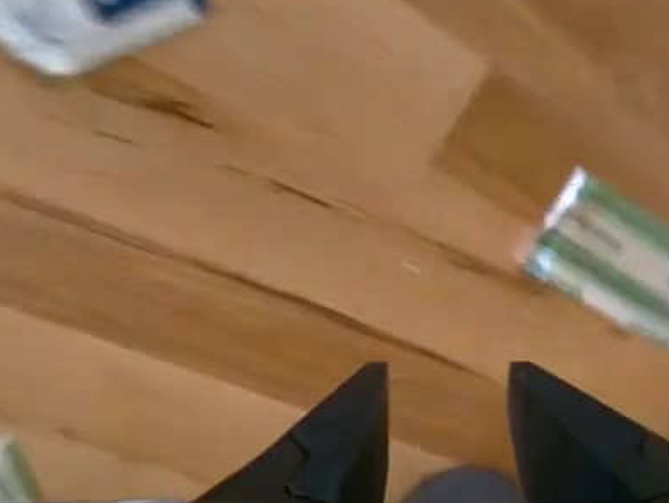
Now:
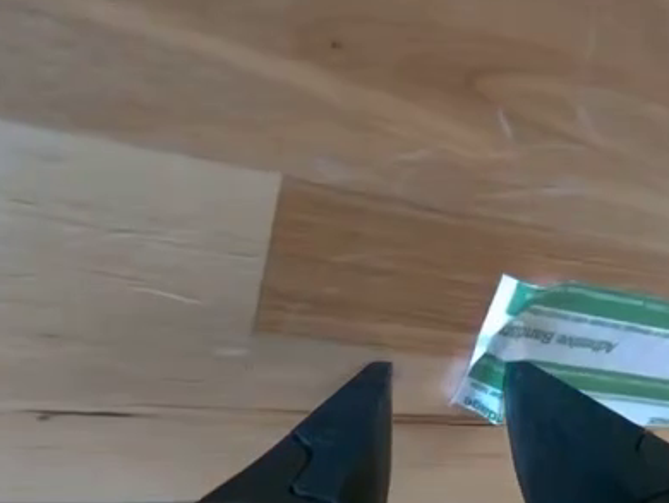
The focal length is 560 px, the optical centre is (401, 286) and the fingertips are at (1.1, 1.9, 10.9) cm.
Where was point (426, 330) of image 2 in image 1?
[521, 197]
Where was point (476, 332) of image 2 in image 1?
[548, 208]
